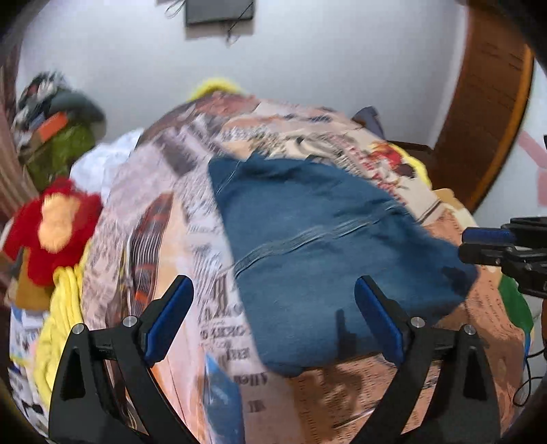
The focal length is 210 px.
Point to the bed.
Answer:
(485, 307)

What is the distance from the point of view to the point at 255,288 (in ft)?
0.63

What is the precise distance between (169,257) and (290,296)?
0.22 m

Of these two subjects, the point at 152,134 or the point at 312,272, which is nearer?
the point at 312,272

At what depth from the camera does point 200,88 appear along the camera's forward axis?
1.11 meters

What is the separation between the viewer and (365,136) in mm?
549

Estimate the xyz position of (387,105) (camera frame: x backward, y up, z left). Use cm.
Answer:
(-138.2, 96.5, -95.2)

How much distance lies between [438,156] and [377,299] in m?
2.35

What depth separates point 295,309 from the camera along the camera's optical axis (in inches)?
6.48

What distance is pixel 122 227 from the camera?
0.33m

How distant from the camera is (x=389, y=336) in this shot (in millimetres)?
65

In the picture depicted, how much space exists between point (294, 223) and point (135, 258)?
25.5 centimetres

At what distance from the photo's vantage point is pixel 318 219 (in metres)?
0.23

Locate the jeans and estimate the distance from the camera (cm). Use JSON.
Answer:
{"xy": [328, 260], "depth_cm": 19.2}

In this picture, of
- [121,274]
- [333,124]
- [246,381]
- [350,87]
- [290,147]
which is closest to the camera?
[246,381]

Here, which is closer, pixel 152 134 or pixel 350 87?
pixel 152 134

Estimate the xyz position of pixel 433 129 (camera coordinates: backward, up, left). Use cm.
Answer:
(-160.0, 96.2, -169.3)

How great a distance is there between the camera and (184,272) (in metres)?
0.29

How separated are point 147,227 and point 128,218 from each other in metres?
0.08
